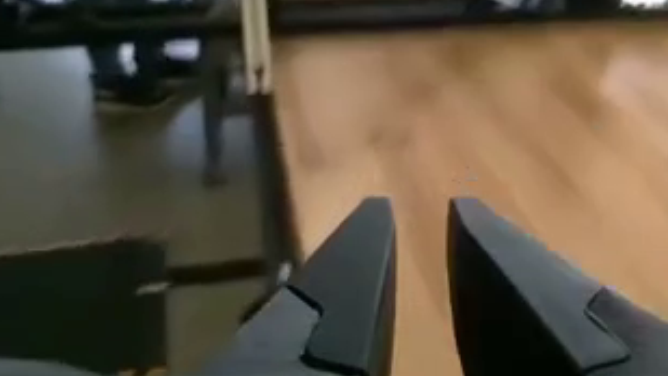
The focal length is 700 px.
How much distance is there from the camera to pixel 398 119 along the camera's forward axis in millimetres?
542

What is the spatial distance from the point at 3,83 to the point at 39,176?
0.661 m

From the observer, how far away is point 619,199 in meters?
0.454

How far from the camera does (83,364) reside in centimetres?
145.0

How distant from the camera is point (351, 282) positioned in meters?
0.078

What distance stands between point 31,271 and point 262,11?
1.283m

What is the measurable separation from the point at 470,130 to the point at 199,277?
48.37 inches

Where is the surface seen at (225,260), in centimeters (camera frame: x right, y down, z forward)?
(-25.3, 16.7, 171.8)

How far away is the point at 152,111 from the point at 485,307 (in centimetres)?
231.9

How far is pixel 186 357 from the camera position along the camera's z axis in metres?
1.473

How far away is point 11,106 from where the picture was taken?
233.0 centimetres

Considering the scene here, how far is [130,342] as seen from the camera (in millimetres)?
1497

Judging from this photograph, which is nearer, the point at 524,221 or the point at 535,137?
the point at 524,221

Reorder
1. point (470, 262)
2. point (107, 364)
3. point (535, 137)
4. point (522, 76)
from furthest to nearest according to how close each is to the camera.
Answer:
1. point (107, 364)
2. point (522, 76)
3. point (535, 137)
4. point (470, 262)

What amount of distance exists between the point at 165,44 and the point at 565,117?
0.365m

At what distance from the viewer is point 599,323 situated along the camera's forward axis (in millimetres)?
67

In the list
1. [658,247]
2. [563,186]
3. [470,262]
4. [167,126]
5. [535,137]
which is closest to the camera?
[470,262]

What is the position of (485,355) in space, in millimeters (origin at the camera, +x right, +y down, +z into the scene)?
(18, 20, 86)

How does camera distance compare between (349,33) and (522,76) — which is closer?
(522,76)

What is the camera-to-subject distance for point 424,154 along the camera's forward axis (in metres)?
0.499

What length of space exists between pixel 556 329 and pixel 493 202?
0.394 metres

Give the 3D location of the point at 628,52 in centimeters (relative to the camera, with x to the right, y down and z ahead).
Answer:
(28.0, -12.8, 65.1)

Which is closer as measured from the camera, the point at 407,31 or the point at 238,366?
the point at 238,366
